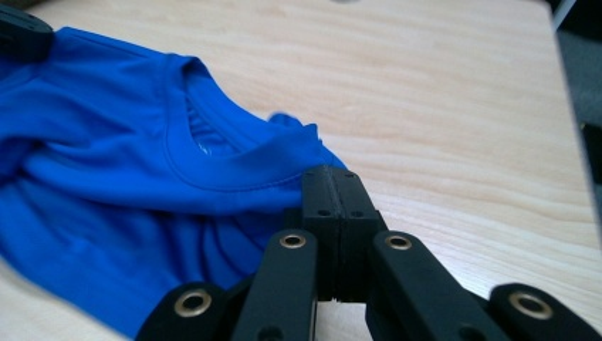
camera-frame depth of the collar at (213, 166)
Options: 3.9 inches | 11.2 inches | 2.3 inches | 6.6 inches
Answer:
6.6 inches
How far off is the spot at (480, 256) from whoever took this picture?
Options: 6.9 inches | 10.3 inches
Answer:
6.9 inches
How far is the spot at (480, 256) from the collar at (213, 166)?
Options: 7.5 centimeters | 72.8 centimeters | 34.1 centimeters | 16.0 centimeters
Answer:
16.0 centimeters
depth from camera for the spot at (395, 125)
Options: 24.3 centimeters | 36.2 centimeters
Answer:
24.3 centimeters
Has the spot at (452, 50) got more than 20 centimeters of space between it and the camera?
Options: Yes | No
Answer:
Yes
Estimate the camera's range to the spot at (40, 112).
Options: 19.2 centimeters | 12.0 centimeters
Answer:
19.2 centimeters
